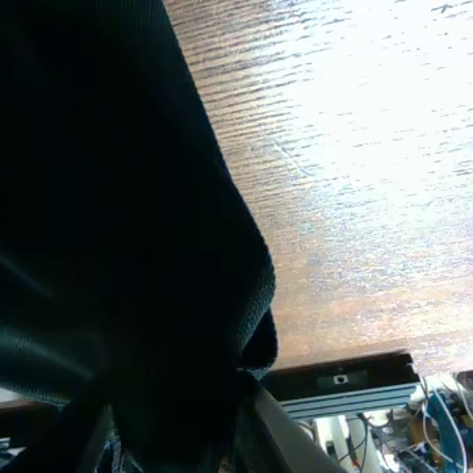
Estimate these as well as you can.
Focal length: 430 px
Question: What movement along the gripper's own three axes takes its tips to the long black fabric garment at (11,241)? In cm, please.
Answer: 5.3 centimeters left, 1.2 centimeters up and 5.2 centimeters forward

